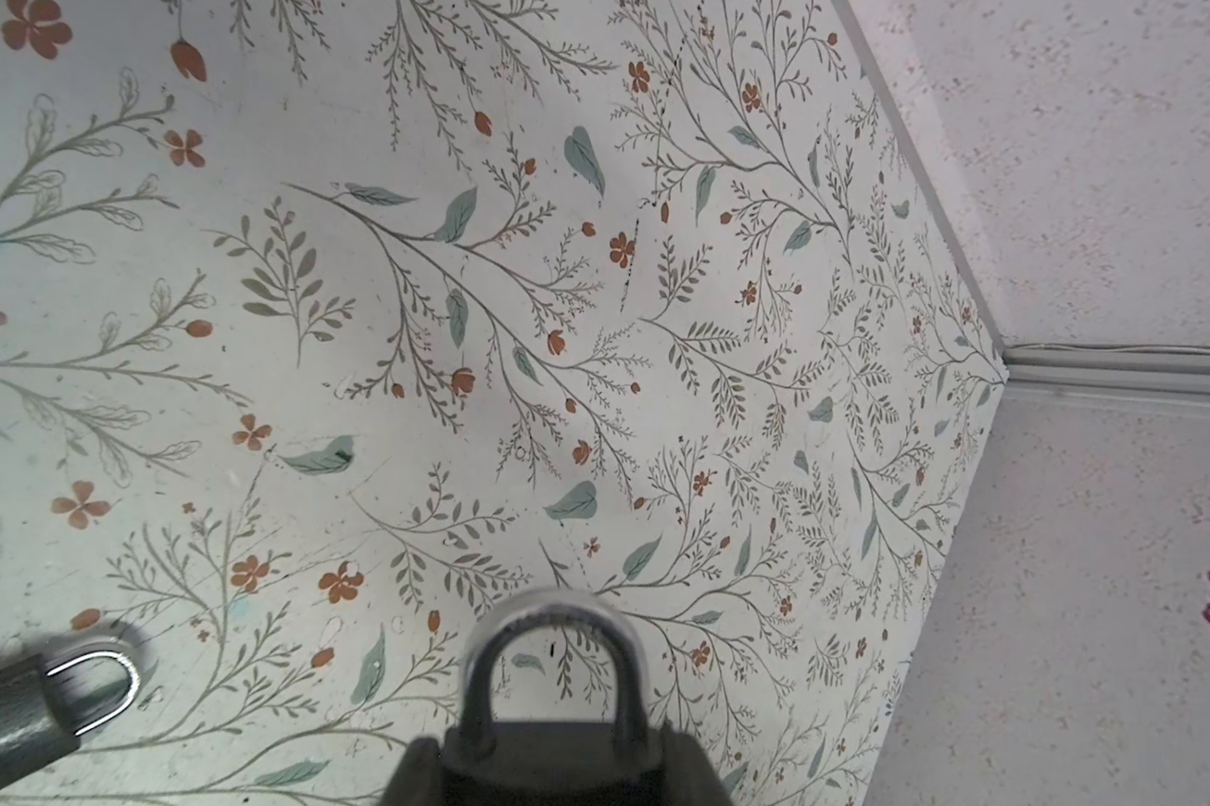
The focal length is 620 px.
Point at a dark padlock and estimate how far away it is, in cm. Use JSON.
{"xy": [550, 787], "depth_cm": 7.9}
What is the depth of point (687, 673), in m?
0.39
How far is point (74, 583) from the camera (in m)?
0.20
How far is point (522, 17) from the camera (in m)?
0.28
